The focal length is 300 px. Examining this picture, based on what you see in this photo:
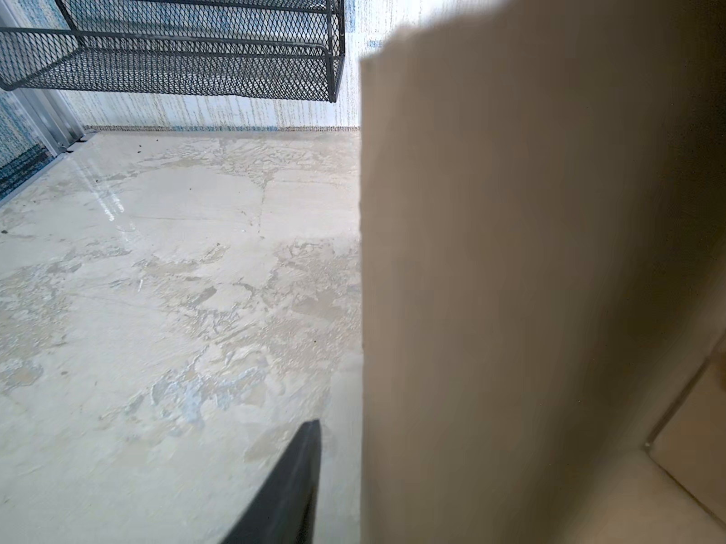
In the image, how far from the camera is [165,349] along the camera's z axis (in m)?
0.21

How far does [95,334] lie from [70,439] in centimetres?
6.7

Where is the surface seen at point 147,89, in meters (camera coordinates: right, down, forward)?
(-0.207, -0.165, 0.296)

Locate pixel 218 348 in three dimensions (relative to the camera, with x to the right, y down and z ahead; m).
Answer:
(-0.097, 0.048, 0.211)

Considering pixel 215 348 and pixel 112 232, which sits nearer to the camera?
pixel 215 348

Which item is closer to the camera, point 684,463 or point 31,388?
point 684,463

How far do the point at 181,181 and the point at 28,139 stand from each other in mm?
272

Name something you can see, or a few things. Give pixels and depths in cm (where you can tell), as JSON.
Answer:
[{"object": "paper box", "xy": [520, 282]}, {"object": "tabletop", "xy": [110, 207], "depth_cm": 31.4}]

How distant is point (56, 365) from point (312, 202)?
0.22 meters

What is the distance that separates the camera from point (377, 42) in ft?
1.29

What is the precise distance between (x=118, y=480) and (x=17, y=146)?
48.2 cm

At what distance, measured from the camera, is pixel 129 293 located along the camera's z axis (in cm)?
24.2

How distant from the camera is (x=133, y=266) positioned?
0.857 ft

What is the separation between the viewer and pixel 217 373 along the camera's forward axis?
0.20 m

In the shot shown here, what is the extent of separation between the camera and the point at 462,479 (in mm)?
69

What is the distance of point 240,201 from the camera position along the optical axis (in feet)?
1.05

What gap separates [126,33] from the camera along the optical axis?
36.5cm

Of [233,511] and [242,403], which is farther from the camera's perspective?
[242,403]
